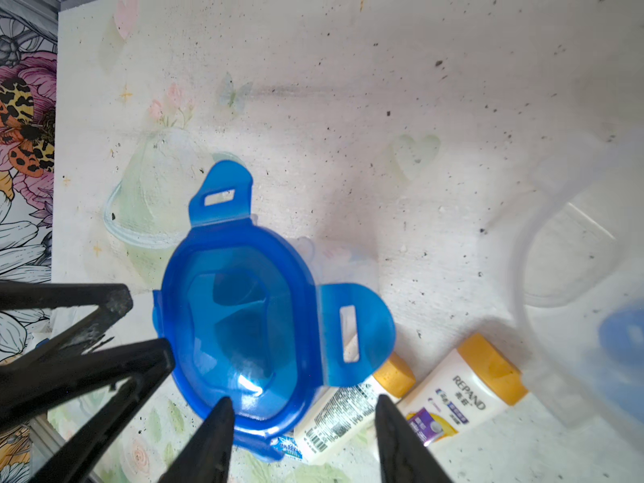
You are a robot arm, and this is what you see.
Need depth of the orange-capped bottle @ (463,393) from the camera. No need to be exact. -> It's about 19 centimeters away.
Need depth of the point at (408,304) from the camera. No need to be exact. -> It's about 22 centimeters away.
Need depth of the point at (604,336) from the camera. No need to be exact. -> It's about 18 centimeters away.
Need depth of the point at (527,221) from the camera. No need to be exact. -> It's about 19 centimeters away.
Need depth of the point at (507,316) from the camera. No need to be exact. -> It's about 20 centimeters away.
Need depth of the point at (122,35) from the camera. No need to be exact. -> It's about 36 centimeters away.
